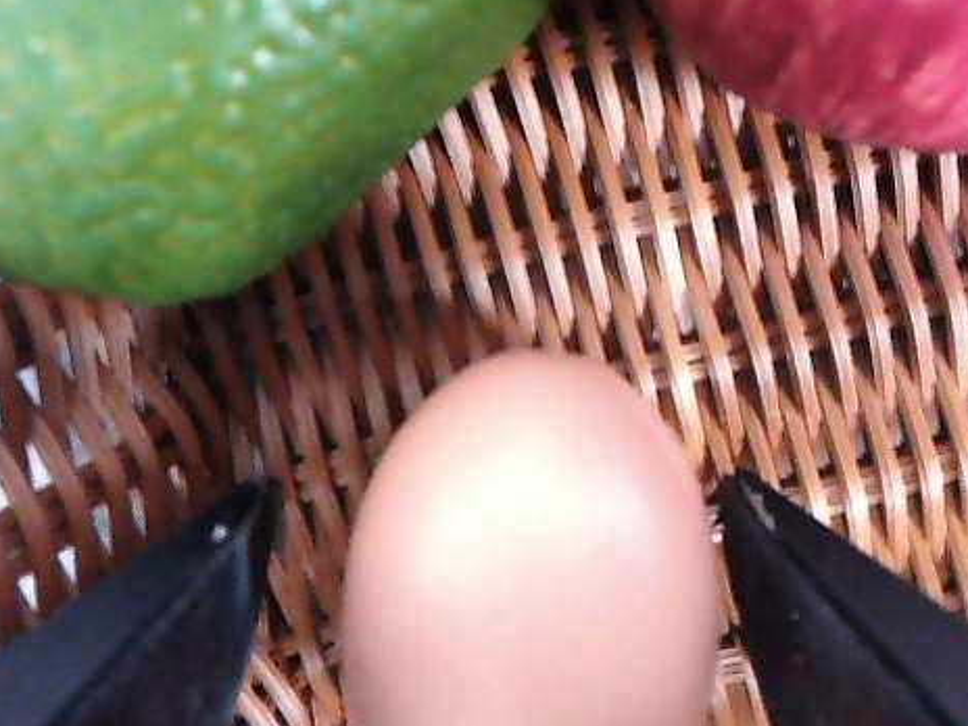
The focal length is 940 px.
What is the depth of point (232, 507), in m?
0.11
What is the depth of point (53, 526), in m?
0.11
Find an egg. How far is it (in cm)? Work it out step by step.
Pixel: (530, 635)
Edges: (347, 564), (714, 564)
Span in pixels = 714 − 347 = 367 px
True span ≈ 4.0 cm
Distance from the camera = focal length × true span / span in pixels = 940 × 4.0 / 367 = 10.2 cm
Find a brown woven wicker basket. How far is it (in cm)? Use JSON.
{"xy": [906, 336], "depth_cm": 12.8}
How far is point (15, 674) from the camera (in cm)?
7.9
